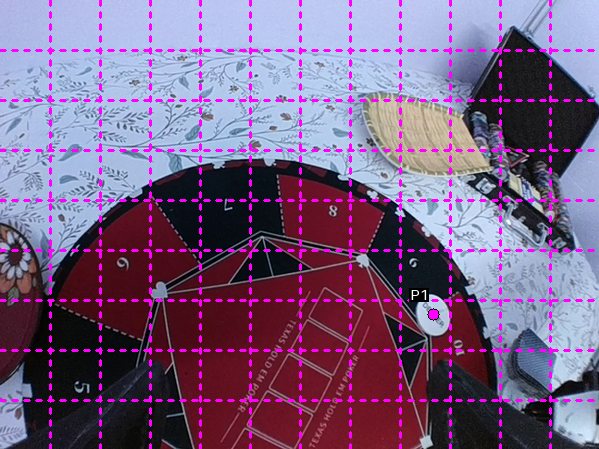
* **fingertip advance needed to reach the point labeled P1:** 18.0 centimetres
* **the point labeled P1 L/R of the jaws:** right
